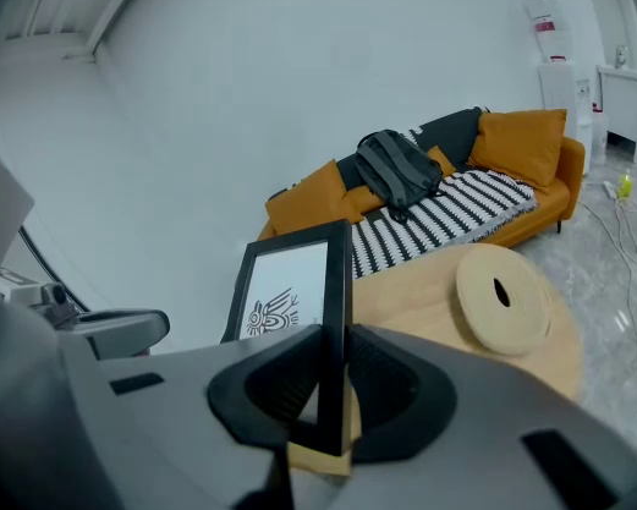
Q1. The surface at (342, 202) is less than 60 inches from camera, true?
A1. Yes.

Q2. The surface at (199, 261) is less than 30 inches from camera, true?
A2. No.

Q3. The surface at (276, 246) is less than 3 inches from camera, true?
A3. No.

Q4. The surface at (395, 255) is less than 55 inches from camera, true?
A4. Yes.

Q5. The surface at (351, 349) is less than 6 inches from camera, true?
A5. Yes.

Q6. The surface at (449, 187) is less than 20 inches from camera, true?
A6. No.

